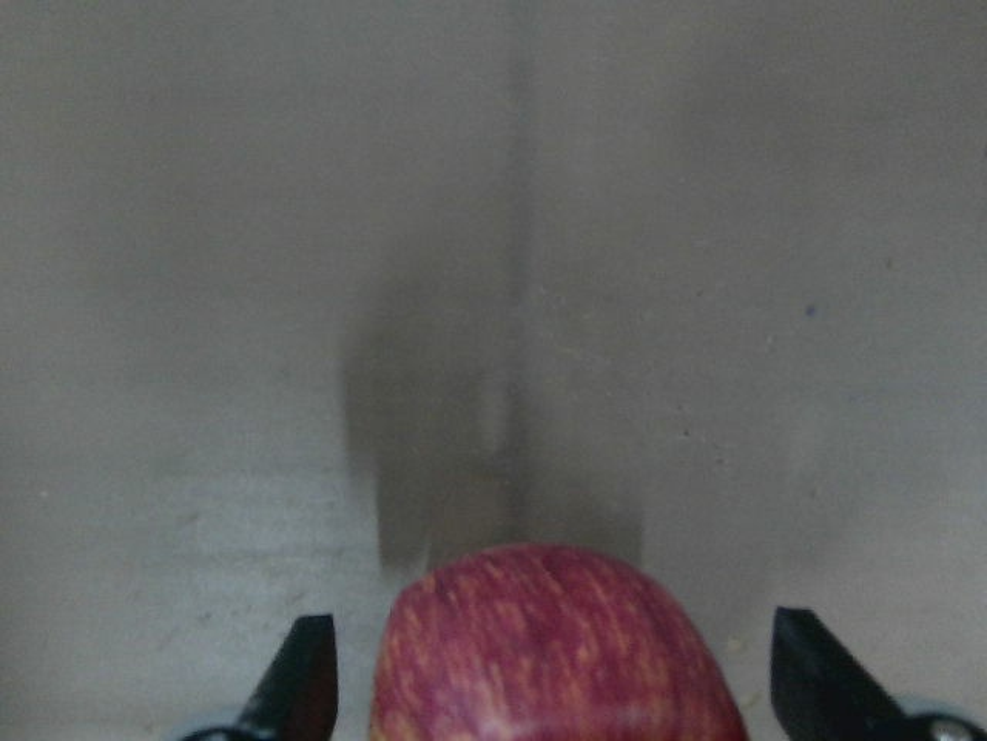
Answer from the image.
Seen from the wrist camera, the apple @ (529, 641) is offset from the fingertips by 0.6 cm left.
